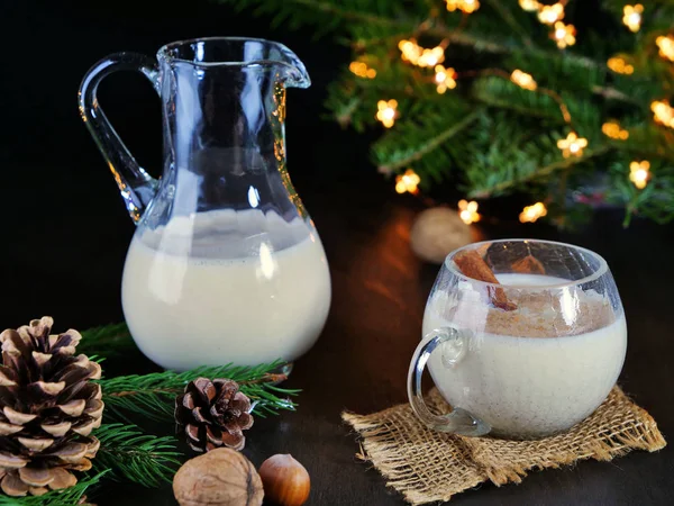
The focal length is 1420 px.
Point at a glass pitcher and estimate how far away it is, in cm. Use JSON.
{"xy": [216, 208], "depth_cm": 73.9}
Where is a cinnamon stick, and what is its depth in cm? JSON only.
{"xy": [484, 274], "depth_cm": 71.1}
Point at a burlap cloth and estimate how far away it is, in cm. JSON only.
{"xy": [492, 457], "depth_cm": 67.1}
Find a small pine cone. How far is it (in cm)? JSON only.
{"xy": [213, 414], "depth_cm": 67.7}
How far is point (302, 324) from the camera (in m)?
0.752
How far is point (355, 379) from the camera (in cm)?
77.4
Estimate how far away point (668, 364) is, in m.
0.783
